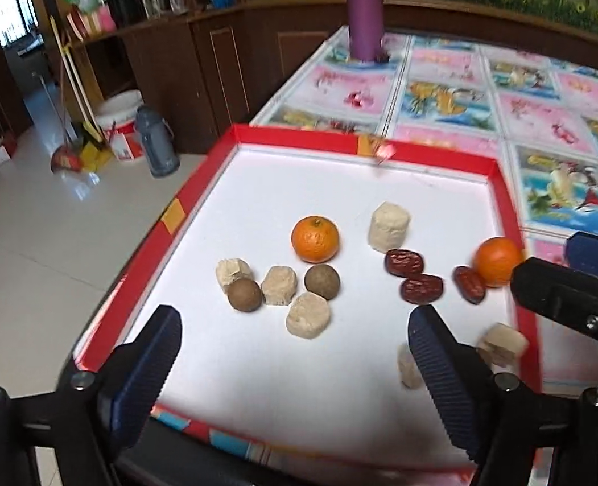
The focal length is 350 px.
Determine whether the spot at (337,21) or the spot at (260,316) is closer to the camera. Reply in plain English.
The spot at (260,316) is closer.
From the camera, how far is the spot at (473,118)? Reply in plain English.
Approximately 14.9in.
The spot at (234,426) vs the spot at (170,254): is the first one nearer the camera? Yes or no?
Yes.
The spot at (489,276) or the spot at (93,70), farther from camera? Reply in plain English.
The spot at (93,70) is the more distant one.
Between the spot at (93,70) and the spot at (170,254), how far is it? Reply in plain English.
I get 77.0in.
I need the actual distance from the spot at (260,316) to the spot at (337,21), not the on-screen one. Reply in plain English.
It's about 52.0in.
